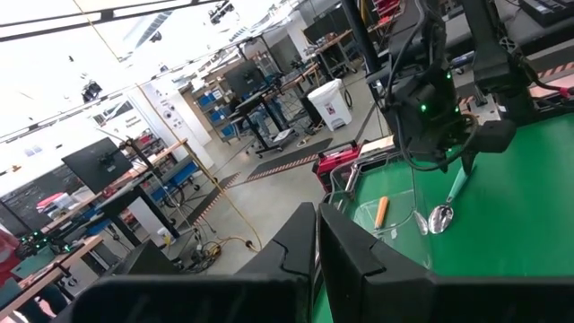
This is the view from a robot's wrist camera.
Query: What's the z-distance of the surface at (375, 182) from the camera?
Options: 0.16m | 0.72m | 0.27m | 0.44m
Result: 0.72m
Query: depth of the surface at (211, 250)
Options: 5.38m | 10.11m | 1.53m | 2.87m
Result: 2.87m
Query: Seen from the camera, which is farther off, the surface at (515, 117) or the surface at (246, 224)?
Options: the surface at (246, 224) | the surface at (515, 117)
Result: the surface at (246, 224)
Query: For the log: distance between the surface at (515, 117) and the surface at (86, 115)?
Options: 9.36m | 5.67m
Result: 5.67m
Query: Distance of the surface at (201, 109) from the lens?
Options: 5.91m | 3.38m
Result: 5.91m
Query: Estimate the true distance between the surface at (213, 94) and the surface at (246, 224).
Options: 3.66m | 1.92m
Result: 3.66m
